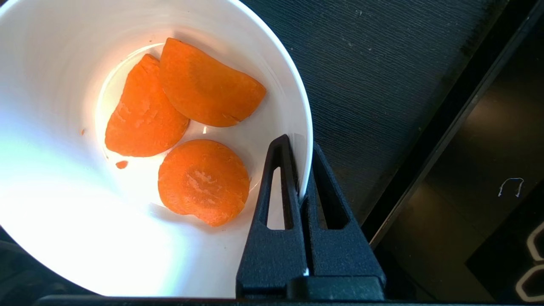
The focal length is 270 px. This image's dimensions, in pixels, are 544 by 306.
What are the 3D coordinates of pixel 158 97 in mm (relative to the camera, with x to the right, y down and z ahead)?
(-60, -30, 141)

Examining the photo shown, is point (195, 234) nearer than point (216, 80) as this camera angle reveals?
No

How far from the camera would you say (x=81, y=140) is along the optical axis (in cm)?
14.3

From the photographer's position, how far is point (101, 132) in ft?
0.490

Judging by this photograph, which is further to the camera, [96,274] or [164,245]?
[164,245]

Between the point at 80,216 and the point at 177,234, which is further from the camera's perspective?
the point at 177,234

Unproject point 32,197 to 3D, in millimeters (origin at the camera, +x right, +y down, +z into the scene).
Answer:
(-108, 19, 121)

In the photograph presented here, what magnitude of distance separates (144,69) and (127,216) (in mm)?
82

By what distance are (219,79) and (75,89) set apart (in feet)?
0.236

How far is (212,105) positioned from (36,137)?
0.265ft

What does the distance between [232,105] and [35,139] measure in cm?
9.1

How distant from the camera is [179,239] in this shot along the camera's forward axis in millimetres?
156

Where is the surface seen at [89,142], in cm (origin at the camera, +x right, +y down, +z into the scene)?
(-10.0, -0.7, 14.6)

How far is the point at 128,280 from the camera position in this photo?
0.136 m

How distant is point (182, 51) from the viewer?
13.3cm

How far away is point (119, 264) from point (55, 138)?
0.230 ft

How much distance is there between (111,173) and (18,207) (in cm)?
4.3

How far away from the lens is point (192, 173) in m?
0.148

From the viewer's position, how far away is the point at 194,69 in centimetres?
13.4

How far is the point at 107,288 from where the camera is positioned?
0.130m

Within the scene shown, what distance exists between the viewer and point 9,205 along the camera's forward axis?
4.46 inches
